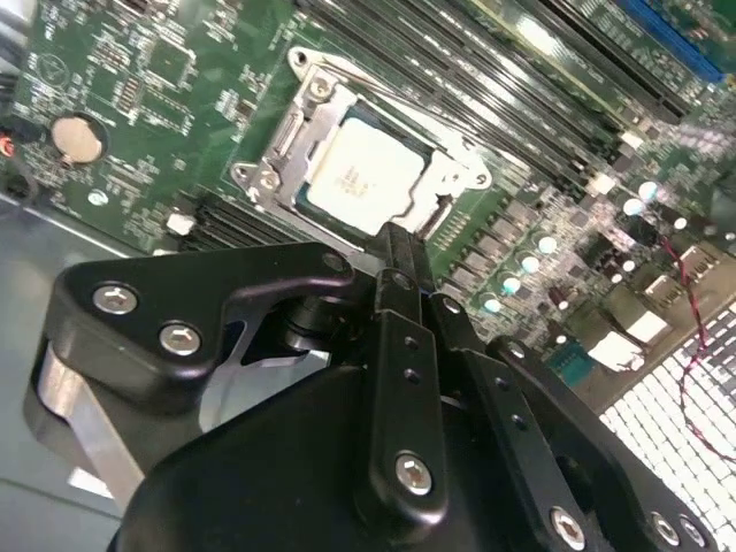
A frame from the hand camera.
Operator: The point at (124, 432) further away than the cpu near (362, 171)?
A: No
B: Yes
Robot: A
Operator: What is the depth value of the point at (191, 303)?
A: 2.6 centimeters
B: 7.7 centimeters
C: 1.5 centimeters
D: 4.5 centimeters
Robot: B
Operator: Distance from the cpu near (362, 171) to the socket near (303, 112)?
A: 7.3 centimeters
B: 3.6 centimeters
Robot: B
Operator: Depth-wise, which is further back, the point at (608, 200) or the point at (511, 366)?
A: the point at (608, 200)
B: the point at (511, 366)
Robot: A
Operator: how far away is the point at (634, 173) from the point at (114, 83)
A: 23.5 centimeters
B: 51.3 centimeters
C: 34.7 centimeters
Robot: A
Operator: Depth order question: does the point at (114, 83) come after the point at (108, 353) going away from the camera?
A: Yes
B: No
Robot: A
